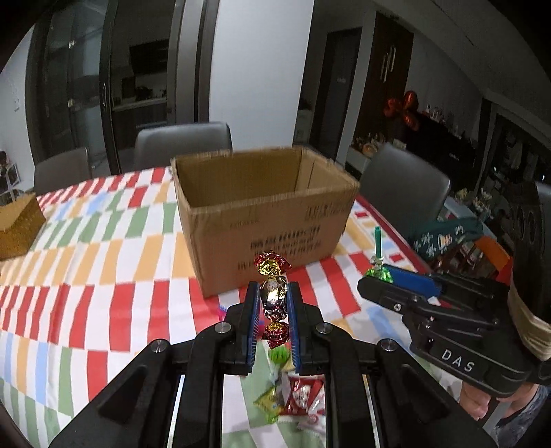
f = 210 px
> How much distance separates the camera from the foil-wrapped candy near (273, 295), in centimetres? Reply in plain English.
From the viewpoint of this photo, the foil-wrapped candy near (273, 295) is 11.9 centimetres away.
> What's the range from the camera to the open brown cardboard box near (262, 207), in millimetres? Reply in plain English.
The camera sees the open brown cardboard box near (262, 207) at a depth of 214 millimetres.
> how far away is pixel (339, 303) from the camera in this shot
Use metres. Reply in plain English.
The camera sees pixel (339, 303) at a depth of 0.299 metres.
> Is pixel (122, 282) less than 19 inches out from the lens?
Yes
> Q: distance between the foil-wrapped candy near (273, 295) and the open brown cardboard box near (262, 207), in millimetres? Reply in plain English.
Between the foil-wrapped candy near (273, 295) and the open brown cardboard box near (262, 207), the distance is 114 millimetres.
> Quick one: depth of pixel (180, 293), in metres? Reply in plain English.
From the lens, pixel (180, 293) is about 0.281 metres away.
